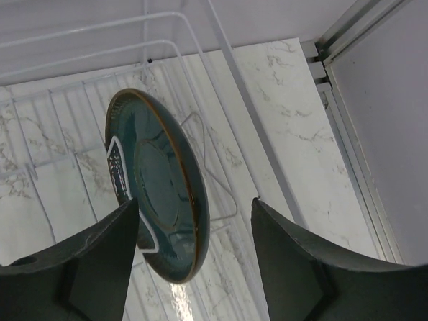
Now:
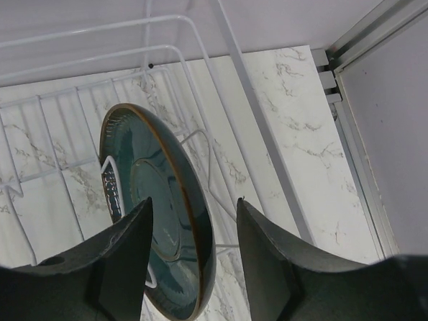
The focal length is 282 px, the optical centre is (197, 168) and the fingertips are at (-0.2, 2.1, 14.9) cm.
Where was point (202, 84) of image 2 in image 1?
[198, 76]
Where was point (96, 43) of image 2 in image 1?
[100, 40]
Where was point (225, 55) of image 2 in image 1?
[218, 49]
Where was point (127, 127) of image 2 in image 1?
[130, 110]
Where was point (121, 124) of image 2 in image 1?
[125, 108]
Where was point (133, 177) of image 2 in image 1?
[136, 158]
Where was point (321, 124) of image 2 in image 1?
[312, 111]
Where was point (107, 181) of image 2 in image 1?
[112, 166]
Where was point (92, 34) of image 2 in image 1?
[94, 31]
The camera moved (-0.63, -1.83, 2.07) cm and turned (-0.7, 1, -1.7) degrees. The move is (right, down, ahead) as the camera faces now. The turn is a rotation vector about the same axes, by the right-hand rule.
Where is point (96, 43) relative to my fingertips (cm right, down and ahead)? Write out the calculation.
Same point in image 1: (100, 40)
Lens distortion: small
With the camera's turn undone = (100, 40) rotated by (0.7, -1, 1.7) degrees = (98, 32)
Shift in y = 32 - 43 = -11 px
Pixels from centre = 32 - 168 = -136 px
Depth = (focal length * move down - pixels from centre * move ahead) / shift = (282 * (-1.83) - (-136) * 2.07) / (-11) = (-516.06 - (-281.52)) / (-11) = -234.54 / (-11) = 21.3 cm
Right of the camera = (x - centre x) * depth / focal length = (96 - 197) * 21.3 / 282 = -7.6 cm
Down from the camera = (y - centre y) * depth / focal length = (43 - 168) * 21.3 / 282 = -9.4 cm
Offset = (right, down, depth) - fingertips = (-7.6, -9.4, 21.3) - (-0.2, 2.1, 14.9) = (-7.4, -11.5, 6.4) cm
If I closed now, would that point be between the fingertips? no
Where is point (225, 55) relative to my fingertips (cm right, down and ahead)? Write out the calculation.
Same point in image 1: (218, 49)
Lens distortion: small
With the camera's turn undone = (218, 49) rotated by (0.7, -1, 1.7) degrees = (217, 46)
Shift in y = 46 - 55 = -9 px, too small to triangulate
Depth: about 29.6 cm
Right of the camera = (x - centre x) * depth / focal length = (225 - 197) * 29.6 / 282 = 2.9 cm
Down from the camera = (y - centre y) * depth / focal length = (55 - 168) * 29.6 / 282 = -11.9 cm
Offset = (right, down, depth) - fingertips = (2.9, -11.9, 29.6) - (-0.2, 2.1, 14.9) = (3.1, -14.0, 14.7) cm
If I closed now, would that point be between the fingertips? no
